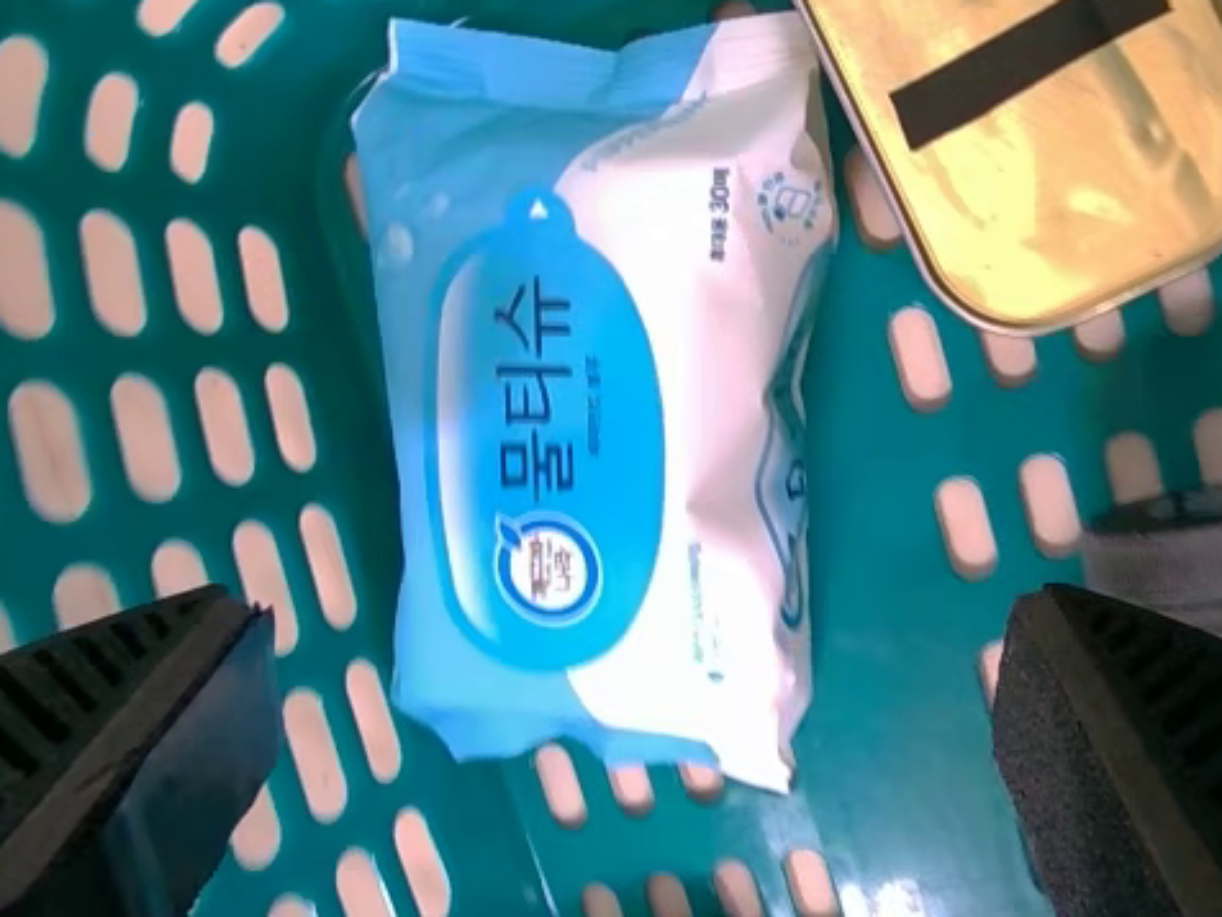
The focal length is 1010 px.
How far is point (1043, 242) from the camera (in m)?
0.158
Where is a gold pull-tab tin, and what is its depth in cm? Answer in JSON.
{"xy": [1061, 104], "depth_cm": 15.5}
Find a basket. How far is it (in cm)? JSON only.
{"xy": [132, 363], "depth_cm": 17.7}
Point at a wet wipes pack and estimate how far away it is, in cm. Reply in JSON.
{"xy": [607, 227], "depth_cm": 16.5}
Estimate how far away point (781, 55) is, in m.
0.170
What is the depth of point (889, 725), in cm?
22.6
